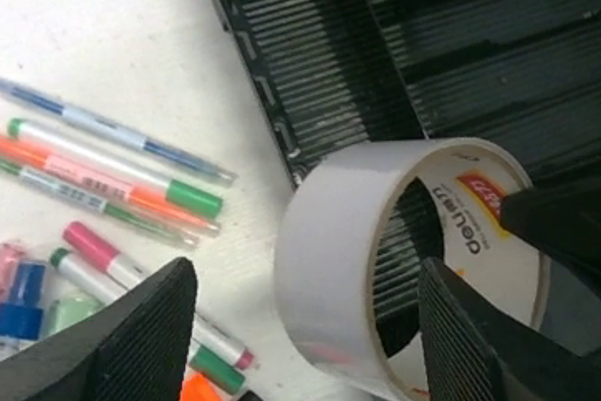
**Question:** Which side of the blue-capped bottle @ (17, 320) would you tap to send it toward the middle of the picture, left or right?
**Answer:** left

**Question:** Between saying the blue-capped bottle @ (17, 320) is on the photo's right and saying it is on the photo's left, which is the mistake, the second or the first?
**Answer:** the first

